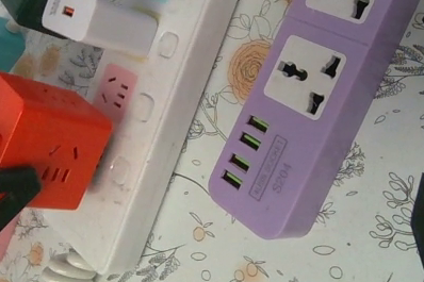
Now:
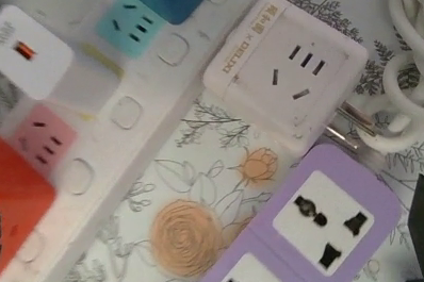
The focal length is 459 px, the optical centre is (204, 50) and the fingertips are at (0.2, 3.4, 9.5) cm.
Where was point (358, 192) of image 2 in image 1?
out of view
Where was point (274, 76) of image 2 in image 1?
out of view
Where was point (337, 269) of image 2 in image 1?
[368, 14]
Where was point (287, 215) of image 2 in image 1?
out of view
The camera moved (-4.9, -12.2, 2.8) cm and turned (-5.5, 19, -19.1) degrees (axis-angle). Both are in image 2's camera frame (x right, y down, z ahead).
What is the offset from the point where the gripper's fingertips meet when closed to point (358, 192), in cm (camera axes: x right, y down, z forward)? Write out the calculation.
Match in image 1: out of view, so can't triangulate
Depth ≈ 20.8 cm
Right of the camera = (x - centre x) · depth / focal length = (358 - 204) · 20.8 / 459 = 7.0 cm
Down from the camera = (y - centre y) · depth / focal length = (192 - 50) · 20.8 / 459 = 6.4 cm
From the fingertips = (right, down, depth) - fingertips = (7.0, 6.4, 20.8) - (0.2, 3.4, 9.5) = (6.8, 3.0, 11.3) cm
If I closed now, would that point be between the fingertips? no
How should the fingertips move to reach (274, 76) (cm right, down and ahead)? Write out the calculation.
Match in image 1: out of view, so can't triangulate
Depth ≈ 20.5 cm
Right of the camera = (x - centre x) · depth / focal length = (274 - 204) · 20.5 / 459 = 3.1 cm
Down from the camera = (y - centre y) · depth / focal length = (76 - 50) · 20.5 / 459 = 1.2 cm
From the fingertips = (right, down, depth) - fingertips = (3.1, 1.2, 20.5) - (0.2, 3.4, 9.5) = (2.9, -2.2, 11.0) cm
If I closed now, would that point be between the fingertips? no
